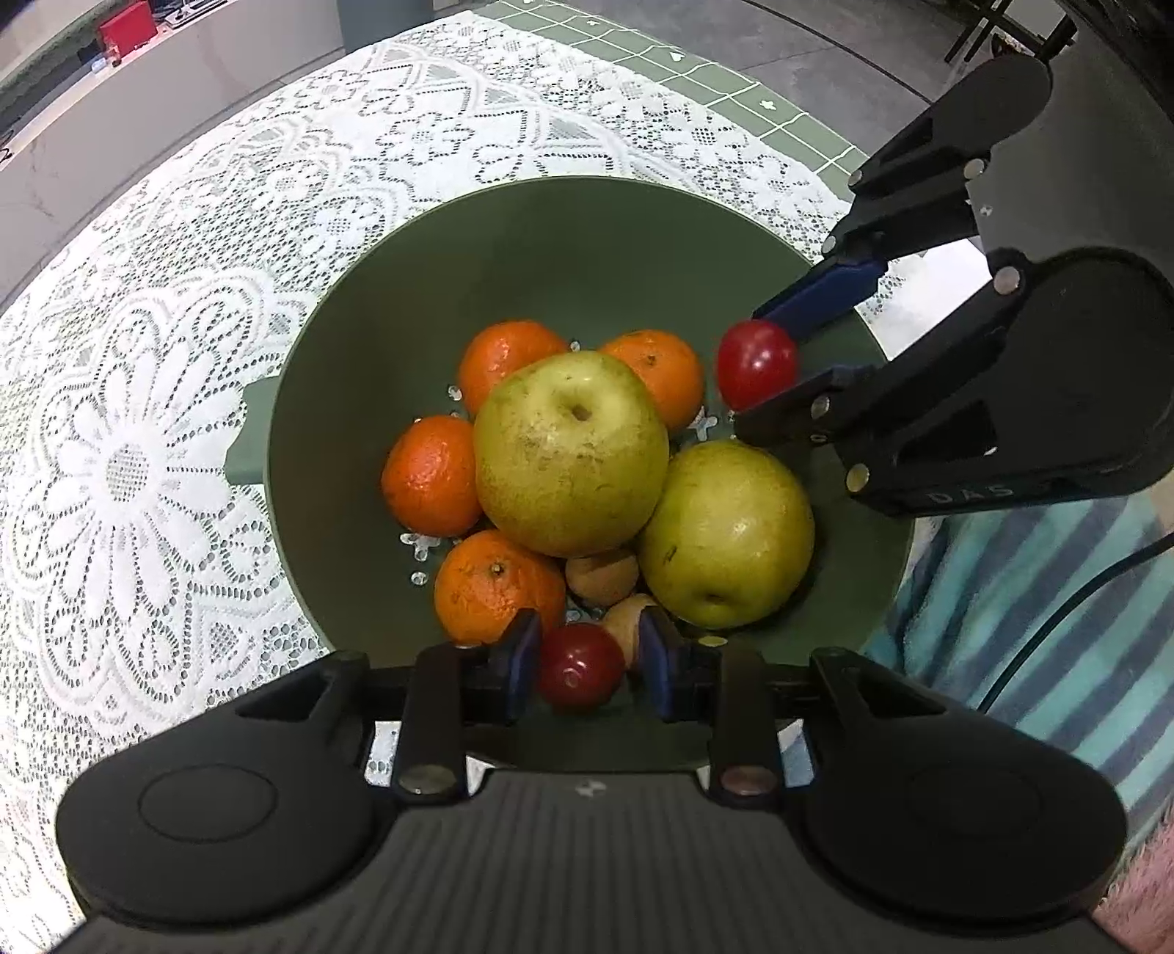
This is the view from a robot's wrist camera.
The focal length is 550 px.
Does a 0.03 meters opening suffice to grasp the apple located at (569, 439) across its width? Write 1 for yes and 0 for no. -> 0
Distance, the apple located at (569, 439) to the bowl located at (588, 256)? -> 0.102 meters
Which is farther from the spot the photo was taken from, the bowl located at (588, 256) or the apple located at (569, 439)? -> The bowl
